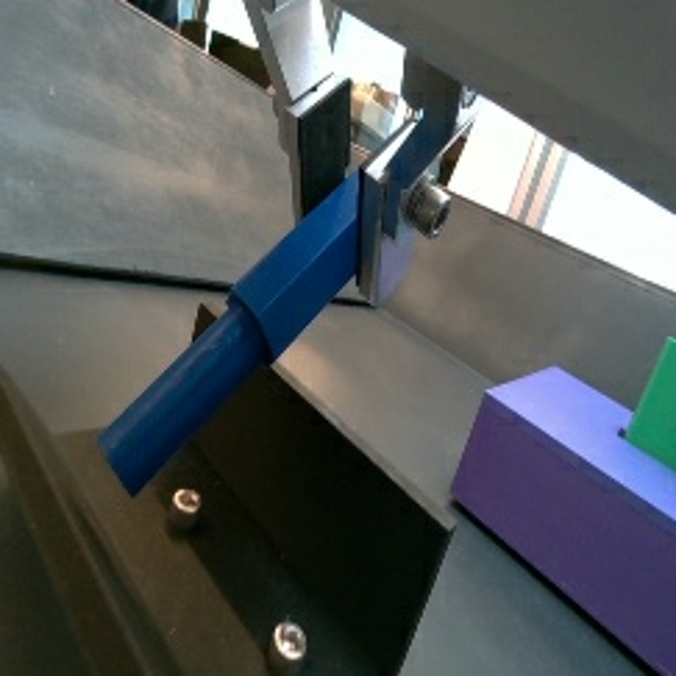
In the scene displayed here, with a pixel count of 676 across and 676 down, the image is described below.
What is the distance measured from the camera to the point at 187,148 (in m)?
0.389

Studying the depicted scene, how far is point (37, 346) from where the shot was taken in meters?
0.202

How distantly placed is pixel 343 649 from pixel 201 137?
375 millimetres

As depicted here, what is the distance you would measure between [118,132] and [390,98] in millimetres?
2876

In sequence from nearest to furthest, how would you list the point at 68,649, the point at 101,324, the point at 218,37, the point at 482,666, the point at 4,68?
the point at 68,649 < the point at 482,666 < the point at 101,324 < the point at 4,68 < the point at 218,37

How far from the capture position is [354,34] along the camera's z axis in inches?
132.74

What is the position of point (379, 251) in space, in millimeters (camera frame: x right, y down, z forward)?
(12, -19, 127)

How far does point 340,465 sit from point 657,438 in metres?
0.241

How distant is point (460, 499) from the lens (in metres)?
0.244

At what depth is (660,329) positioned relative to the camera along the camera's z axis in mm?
449

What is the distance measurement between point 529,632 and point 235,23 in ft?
12.937

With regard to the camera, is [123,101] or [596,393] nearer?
[123,101]

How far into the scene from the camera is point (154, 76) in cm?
38.2

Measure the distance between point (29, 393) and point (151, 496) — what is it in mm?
72

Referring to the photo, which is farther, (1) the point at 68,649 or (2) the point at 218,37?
(2) the point at 218,37

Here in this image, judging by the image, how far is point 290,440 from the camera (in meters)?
0.151

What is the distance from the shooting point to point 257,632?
0.403 ft

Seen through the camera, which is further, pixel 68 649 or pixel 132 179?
pixel 132 179

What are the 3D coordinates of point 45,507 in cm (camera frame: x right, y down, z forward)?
(-6.0, 2.6, 8.7)

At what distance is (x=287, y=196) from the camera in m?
0.497

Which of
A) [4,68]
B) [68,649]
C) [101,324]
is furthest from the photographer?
[4,68]

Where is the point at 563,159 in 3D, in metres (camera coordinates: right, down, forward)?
(0.288, -0.171, 0.559)
